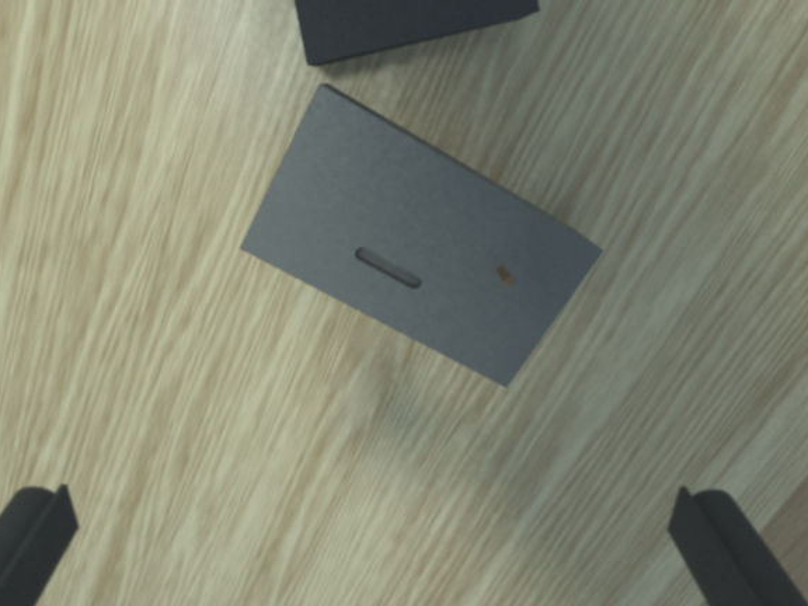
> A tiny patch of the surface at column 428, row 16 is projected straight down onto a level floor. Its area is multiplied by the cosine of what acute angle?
18°
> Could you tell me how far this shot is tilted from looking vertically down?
19°
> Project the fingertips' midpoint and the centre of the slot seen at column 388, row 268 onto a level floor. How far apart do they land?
2 centimeters
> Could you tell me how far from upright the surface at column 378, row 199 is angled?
90°
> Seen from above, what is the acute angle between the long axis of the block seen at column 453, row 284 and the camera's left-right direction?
30°
